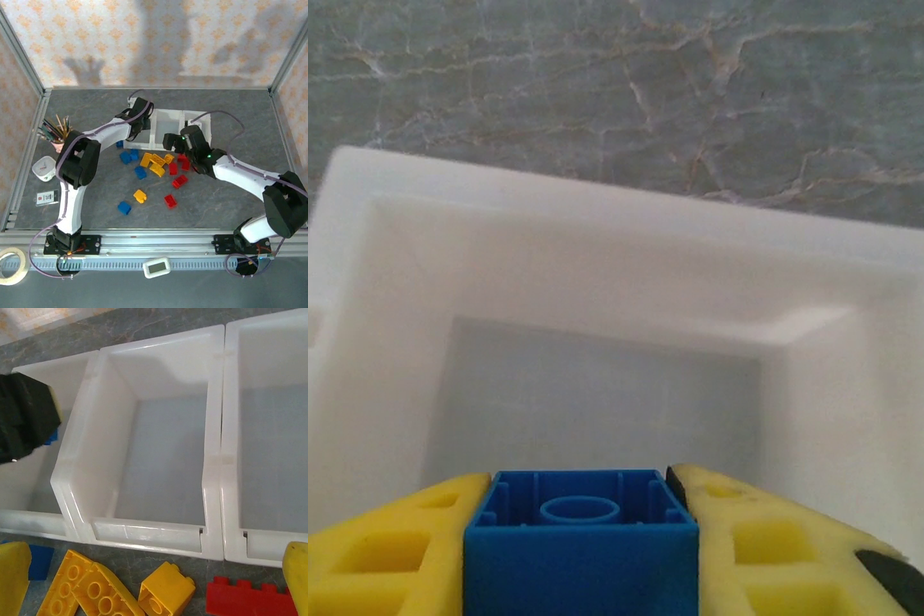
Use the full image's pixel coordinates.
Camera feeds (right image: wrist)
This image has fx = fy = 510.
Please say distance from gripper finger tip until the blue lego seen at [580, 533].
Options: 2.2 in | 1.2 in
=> 1.2 in
